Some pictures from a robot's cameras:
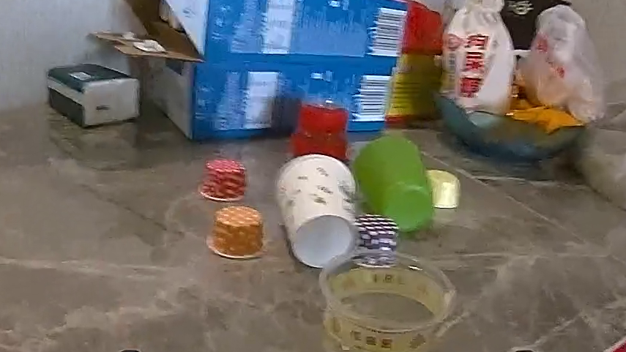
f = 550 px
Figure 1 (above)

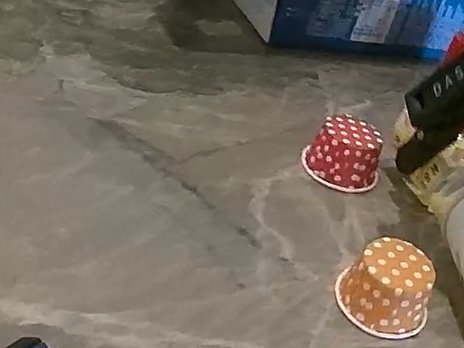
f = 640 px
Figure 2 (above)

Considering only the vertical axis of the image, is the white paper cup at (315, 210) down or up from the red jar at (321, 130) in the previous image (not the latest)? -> down
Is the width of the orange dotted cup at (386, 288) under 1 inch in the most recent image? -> No
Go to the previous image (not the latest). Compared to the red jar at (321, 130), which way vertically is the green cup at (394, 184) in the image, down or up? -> down
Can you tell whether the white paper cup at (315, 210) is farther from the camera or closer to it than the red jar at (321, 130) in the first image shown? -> closer
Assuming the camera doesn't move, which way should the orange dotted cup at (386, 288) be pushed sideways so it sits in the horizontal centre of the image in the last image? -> left
